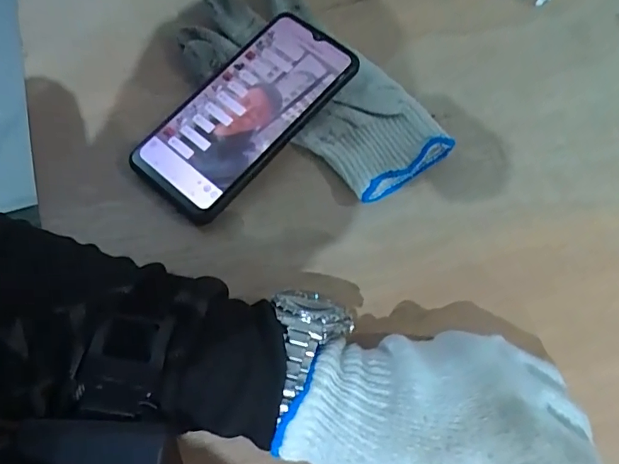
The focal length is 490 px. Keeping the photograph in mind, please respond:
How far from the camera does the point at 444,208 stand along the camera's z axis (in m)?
0.33

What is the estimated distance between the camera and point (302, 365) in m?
0.23

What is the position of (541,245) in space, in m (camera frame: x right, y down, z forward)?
(0.148, 0.009, 0.318)

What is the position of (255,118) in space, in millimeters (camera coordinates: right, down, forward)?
(-37, -78, 338)

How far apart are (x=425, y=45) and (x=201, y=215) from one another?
8.91 inches

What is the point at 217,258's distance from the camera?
1.025 feet

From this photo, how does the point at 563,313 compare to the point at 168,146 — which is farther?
the point at 168,146

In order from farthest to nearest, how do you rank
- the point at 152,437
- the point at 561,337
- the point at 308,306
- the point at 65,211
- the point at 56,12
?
the point at 56,12 > the point at 65,211 > the point at 561,337 > the point at 308,306 > the point at 152,437

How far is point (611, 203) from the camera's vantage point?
0.33 metres

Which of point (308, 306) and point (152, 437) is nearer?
point (152, 437)

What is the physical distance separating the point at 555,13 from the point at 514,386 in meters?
0.33

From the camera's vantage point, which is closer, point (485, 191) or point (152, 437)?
point (152, 437)

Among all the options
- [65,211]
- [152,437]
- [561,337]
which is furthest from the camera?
[65,211]

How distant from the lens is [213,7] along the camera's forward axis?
0.36 metres

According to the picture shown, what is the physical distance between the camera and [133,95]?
14.70 inches

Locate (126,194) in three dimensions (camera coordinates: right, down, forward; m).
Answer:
(-0.122, -0.025, 0.329)

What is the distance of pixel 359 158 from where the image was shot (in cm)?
33.7

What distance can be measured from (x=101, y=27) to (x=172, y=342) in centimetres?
35.1

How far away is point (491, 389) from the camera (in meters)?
0.21

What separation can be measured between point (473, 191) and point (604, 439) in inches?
6.34

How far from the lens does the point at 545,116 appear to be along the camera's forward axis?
1.173 ft

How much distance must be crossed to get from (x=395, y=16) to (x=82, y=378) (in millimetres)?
367

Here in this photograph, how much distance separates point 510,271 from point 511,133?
0.341 ft
